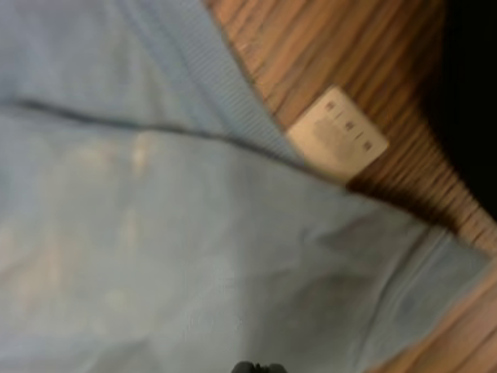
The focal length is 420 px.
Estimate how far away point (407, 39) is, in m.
0.123
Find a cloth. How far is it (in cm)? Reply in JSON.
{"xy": [105, 248], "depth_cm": 16.1}
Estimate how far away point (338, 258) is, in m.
0.149
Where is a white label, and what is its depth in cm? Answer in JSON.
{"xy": [335, 136], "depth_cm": 13.6}
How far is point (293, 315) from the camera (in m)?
0.160
